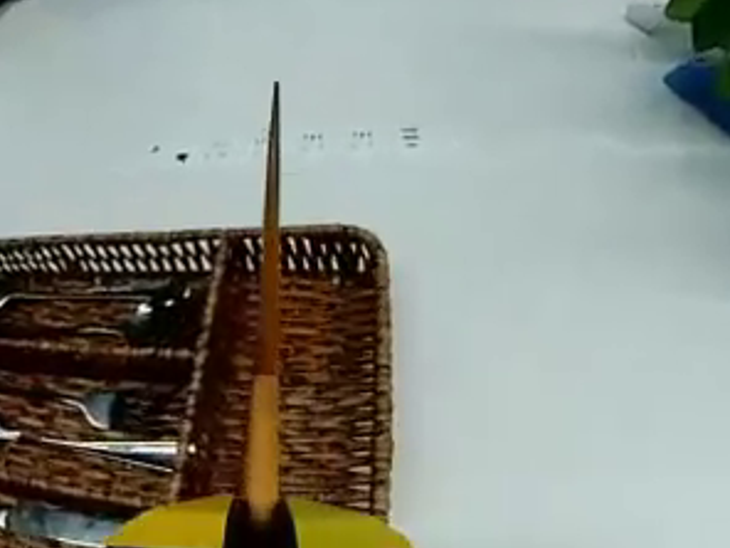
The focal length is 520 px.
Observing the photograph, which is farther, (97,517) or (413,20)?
(413,20)

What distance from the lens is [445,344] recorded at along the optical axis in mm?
317

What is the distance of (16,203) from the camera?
0.406m

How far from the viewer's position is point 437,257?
357 millimetres

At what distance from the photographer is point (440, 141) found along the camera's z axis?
43.1cm

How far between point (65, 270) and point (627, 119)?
0.518 metres

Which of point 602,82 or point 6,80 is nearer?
point 602,82

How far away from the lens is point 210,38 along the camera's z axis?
0.566 meters

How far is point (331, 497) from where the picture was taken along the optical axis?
0.257m

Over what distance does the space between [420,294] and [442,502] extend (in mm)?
134

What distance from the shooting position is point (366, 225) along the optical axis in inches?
14.80

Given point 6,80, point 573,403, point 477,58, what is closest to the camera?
point 573,403

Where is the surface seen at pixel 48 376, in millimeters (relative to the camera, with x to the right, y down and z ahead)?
(-206, 69, 293)

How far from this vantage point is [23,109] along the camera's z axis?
1.669ft

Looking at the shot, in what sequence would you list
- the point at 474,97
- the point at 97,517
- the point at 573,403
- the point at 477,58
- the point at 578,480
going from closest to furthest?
the point at 97,517 → the point at 578,480 → the point at 573,403 → the point at 474,97 → the point at 477,58

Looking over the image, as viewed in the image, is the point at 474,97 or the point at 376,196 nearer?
the point at 376,196

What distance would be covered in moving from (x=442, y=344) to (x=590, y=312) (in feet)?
0.352

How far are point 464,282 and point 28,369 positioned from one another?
298 millimetres

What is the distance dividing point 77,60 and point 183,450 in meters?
0.580

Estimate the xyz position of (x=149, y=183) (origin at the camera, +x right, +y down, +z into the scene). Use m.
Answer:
(-0.181, -0.078, 0.411)

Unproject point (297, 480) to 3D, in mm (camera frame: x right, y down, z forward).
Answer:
(-33, 110, 262)

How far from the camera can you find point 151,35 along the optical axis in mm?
589

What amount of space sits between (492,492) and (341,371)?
112 millimetres
